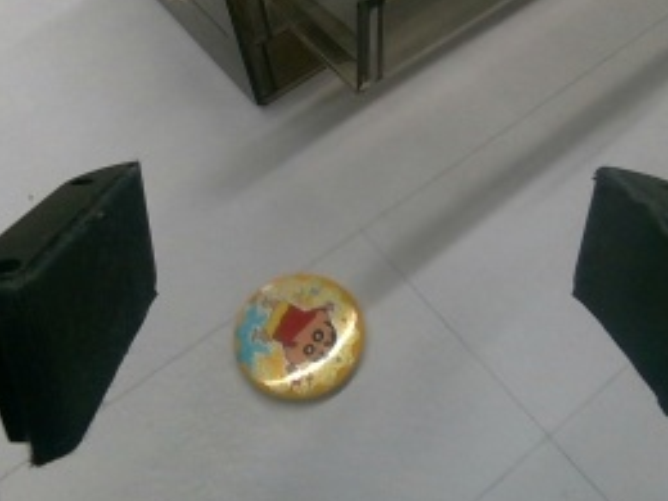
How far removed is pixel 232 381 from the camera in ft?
0.61

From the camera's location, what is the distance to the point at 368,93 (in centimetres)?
23.8

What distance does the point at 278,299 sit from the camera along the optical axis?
0.19 metres

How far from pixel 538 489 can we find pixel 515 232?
0.283 feet

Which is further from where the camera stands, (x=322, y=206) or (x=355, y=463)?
(x=322, y=206)

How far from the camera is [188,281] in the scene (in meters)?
0.20

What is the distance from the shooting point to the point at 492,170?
8.49 inches

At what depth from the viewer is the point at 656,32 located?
0.793ft

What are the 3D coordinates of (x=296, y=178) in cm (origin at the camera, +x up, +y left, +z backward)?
(2.8, 1.5, -22.1)

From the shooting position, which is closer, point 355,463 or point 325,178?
point 355,463

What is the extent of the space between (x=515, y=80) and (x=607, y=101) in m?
0.04

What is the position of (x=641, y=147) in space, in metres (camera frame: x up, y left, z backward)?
(0.040, -0.118, -0.214)

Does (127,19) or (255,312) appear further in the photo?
(127,19)

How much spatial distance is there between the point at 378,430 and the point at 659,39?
20.4 cm

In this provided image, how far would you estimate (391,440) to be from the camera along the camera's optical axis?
17.3 centimetres

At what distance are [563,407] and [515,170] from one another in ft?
0.29

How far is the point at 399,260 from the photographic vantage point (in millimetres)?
201

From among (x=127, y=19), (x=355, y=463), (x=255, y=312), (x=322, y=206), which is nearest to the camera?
(x=355, y=463)

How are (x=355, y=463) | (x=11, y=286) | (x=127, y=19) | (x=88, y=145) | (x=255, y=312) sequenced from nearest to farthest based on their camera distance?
(x=11, y=286) → (x=355, y=463) → (x=255, y=312) → (x=88, y=145) → (x=127, y=19)

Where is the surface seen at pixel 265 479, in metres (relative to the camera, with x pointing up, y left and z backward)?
(-0.070, 0.021, -0.170)

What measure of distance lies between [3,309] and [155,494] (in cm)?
12.5

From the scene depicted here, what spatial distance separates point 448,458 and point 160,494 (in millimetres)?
89

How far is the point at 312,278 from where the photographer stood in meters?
0.20
